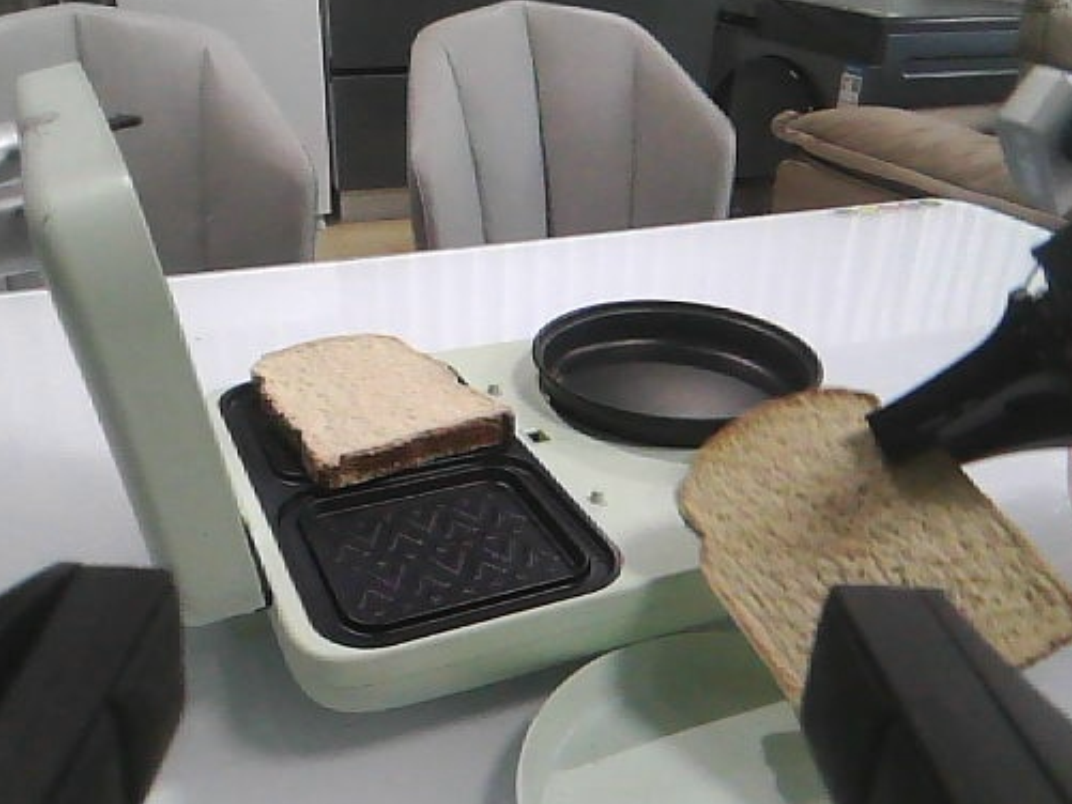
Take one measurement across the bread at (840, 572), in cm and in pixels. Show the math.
Actual size ≈ 10.0 cm
Edge pixels: (748, 636), (970, 483)
Size in pixels = √((970 - 748)² + (636 - 483)²) = 270 px
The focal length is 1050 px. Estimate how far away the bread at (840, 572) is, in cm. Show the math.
Distance = focal length × actual size / size in pixels = 1050 × 10.0 / 270 = 38.9 cm
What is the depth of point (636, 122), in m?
1.47
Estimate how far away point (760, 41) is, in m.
2.32
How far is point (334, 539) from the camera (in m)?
0.47
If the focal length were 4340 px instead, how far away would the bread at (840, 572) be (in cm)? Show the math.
Distance = focal length × actual size / size in pixels = 4340 × 10.0 / 270 = 160.7 cm
